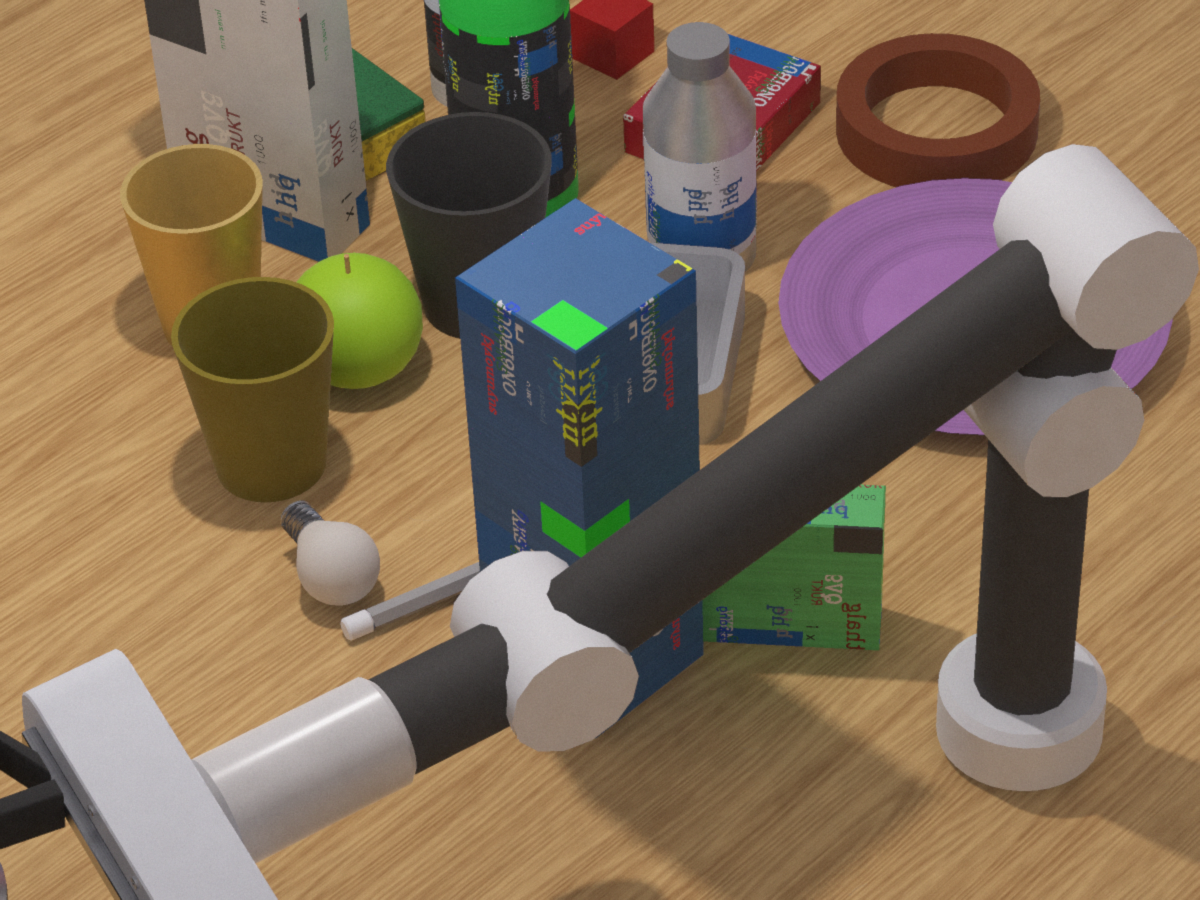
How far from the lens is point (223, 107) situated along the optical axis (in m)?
1.663

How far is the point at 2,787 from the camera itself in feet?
4.752

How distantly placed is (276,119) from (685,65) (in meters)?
0.206

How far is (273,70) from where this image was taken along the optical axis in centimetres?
162.5

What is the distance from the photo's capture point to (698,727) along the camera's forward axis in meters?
1.460

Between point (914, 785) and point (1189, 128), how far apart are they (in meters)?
0.480

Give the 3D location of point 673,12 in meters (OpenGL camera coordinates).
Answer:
(0.040, 0.240, -1.844)

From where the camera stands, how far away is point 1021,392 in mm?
1290

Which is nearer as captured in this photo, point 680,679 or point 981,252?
point 680,679

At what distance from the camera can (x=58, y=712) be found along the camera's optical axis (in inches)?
49.65

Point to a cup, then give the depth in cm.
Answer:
(262, 415), 152.4 cm

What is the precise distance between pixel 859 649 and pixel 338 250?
375 millimetres

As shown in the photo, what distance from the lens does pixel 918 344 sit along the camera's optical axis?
50.00 inches

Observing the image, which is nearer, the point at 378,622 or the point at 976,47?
the point at 378,622

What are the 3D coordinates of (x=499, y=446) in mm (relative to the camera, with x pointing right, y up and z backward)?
(-41, 1, -1385)

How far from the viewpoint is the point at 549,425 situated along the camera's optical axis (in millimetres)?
1347

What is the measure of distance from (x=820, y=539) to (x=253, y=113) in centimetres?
39.4

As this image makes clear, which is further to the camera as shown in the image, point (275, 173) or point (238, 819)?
point (275, 173)
